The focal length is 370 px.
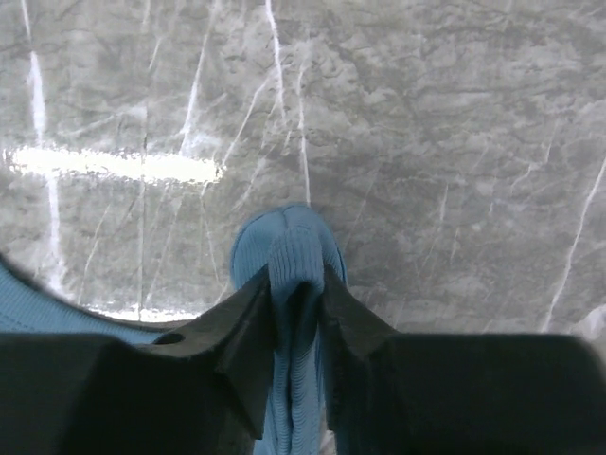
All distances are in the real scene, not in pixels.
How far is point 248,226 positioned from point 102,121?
0.245 feet

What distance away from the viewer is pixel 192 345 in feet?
0.228

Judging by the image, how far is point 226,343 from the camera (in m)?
0.073

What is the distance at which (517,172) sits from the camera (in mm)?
180

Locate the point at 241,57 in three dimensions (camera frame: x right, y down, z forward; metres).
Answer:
(-0.029, -0.072, 0.158)

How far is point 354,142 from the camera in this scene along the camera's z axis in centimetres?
16.8

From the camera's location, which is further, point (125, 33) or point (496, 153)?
point (496, 153)

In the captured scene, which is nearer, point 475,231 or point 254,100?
point 254,100

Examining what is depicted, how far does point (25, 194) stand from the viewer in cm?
15.4

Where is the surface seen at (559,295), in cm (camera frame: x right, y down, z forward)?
(12.9, 3.6, 19.1)

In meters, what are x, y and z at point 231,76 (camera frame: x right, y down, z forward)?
(-0.034, -0.064, 0.158)

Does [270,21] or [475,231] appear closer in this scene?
[270,21]

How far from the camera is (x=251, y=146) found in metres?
0.163

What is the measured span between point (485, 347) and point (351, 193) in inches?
5.52

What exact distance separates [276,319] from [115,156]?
0.099 m

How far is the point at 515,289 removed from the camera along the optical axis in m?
0.187

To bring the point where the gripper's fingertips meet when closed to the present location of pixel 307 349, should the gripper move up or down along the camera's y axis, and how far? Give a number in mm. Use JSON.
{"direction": "down", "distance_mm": 25}

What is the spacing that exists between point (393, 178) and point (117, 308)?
13.7cm

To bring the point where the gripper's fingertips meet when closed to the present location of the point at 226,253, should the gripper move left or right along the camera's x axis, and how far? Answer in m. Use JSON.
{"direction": "left", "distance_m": 0.032}

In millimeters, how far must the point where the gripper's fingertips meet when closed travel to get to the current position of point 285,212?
30

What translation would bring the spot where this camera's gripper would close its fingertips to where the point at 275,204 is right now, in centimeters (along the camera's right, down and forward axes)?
(-1.0, -2.8, 1.8)

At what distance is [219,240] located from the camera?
16.6 cm

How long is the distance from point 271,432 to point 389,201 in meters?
0.114

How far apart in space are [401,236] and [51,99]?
0.530 ft

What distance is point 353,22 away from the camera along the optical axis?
0.162m
